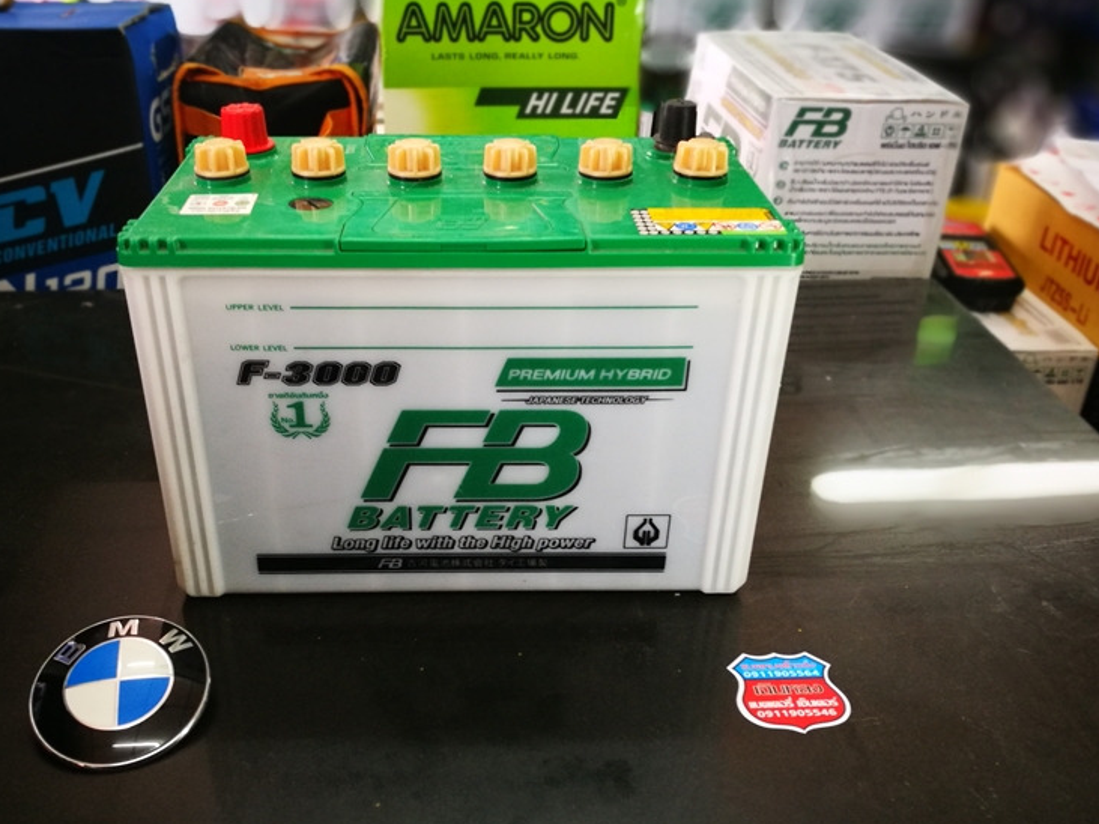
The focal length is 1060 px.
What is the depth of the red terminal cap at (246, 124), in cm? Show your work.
Edge pixels: (220, 128), (266, 128)
True size ≈ 2.6 cm
Size in pixels = 266 − 220 = 46 px
Depth = focal length × true size / size in pixels = 1060 × 2.6 / 46 = 59.9 cm
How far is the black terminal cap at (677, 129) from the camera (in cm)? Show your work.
Edge pixels: (672, 99), (672, 153)
True size ≈ 3.0 cm
Size in pixels = 153 − 99 = 54 px
Depth = focal length × true size / size in pixels = 1060 × 3.0 / 54 = 58.9 cm
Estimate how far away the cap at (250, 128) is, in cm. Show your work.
Edge pixels: (222, 107), (274, 146)
True size ≈ 3.6 cm
Size in pixels = √((274 − 222)² + (146 − 107)²) = 65 px
Depth = focal length × true size / size in pixels = 1060 × 3.6 / 65 = 58.7 cm
